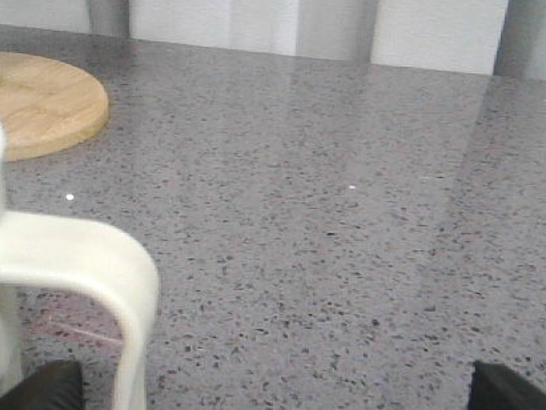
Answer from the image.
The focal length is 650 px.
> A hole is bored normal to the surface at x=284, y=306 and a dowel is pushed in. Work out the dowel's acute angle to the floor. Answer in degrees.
90
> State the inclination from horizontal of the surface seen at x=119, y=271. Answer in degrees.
40
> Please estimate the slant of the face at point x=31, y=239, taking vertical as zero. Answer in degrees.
83
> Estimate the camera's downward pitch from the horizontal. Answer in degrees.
29
